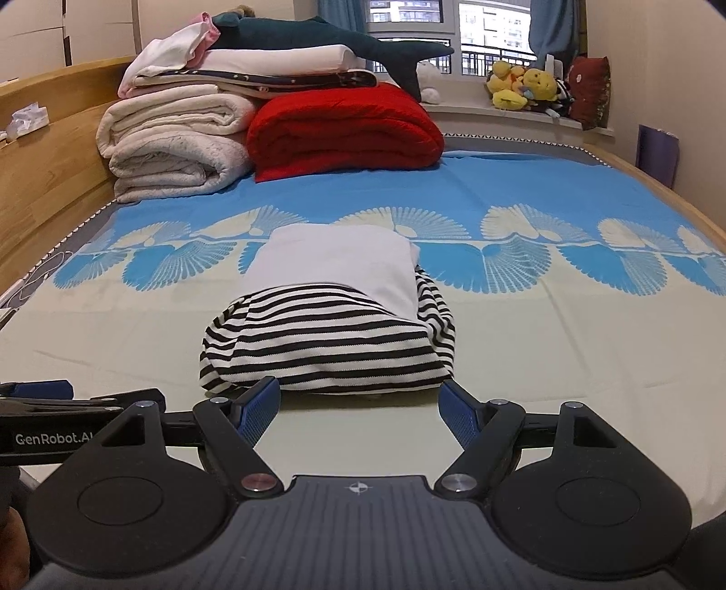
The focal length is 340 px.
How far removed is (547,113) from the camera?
118.1cm

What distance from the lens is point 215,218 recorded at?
0.74 m

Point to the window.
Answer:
(408, 17)

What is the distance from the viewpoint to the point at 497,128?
48.17 inches

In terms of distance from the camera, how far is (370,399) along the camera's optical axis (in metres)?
0.33

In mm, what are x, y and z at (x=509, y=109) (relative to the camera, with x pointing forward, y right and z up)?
(1181, 638, 854)

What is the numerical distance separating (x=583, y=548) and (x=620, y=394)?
0.37 m

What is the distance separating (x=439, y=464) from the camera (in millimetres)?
269

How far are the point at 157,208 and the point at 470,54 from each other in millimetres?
2071

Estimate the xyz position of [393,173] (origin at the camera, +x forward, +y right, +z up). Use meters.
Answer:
(0.923, 0.092, 0.386)

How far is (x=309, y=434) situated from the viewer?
11.83 inches

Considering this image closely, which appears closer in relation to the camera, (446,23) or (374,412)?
(374,412)

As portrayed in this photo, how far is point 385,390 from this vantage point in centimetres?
32.1

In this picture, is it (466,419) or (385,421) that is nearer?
(466,419)

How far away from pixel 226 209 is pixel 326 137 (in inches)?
13.71

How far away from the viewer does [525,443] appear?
7.9 centimetres

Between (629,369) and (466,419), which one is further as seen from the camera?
(629,369)

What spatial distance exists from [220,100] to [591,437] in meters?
1.13
